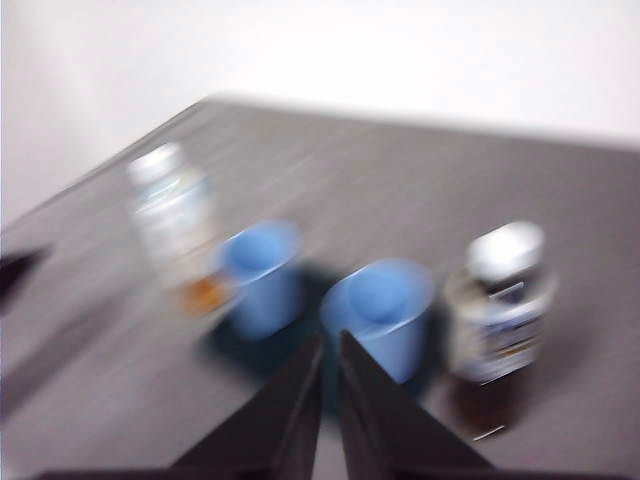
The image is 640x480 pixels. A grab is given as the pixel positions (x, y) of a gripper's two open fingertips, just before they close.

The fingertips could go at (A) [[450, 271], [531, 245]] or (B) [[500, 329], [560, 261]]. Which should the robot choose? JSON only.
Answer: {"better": "A", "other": "slips"}

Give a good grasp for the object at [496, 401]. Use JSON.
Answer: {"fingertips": [[445, 271], [570, 271]]}

